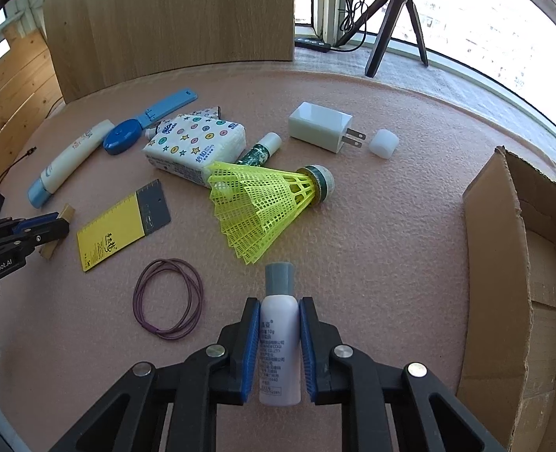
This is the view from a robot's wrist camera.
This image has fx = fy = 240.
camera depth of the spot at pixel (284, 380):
9 centimeters
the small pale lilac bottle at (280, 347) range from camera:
10 centimeters
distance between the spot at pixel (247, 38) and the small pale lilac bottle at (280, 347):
39 centimeters
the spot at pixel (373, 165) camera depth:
19 centimeters
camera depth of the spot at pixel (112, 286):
15 centimeters
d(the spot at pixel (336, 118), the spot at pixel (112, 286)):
22 centimeters
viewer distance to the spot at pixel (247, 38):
28 centimeters
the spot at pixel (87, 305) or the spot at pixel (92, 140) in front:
the spot at pixel (87, 305)
